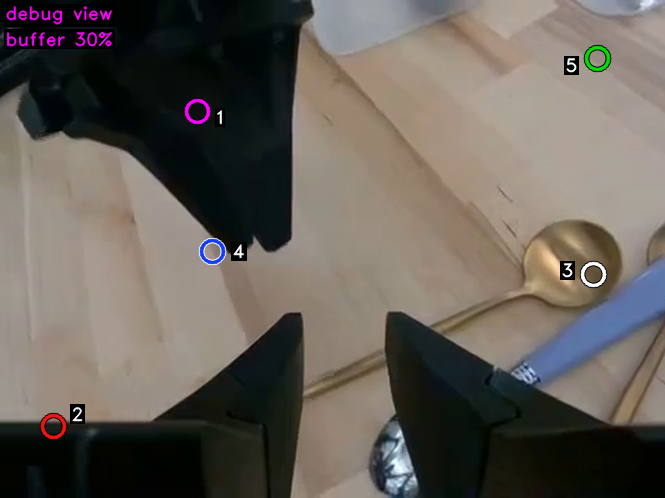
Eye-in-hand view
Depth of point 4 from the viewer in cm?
28.3 centimetres.
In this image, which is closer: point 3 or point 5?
Point 3.
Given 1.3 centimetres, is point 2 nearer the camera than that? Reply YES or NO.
NO.
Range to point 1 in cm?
13.4 centimetres.
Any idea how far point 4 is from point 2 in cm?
25.6 centimetres.
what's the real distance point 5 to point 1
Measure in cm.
25.3 centimetres.
